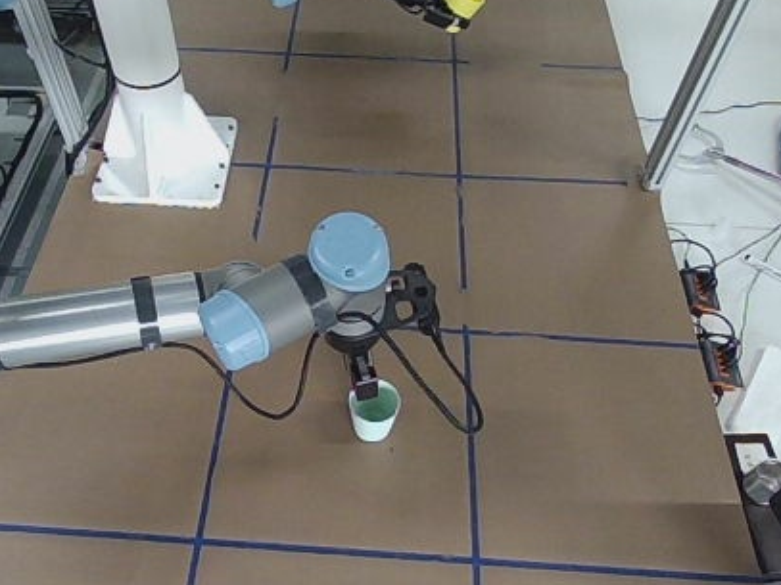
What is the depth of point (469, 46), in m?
1.734
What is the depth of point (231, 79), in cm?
164.7
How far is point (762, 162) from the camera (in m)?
1.646
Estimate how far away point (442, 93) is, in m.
1.629
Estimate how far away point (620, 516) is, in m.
1.044
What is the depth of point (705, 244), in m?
1.498
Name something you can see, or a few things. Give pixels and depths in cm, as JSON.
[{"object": "white paper sheet", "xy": [770, 401], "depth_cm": 126.2}]
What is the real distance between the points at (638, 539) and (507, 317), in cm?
42.5
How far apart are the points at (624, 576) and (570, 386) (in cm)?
31.6
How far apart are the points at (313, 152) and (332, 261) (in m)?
0.909
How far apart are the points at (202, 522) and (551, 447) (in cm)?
54.8
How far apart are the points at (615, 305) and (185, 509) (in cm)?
82.1
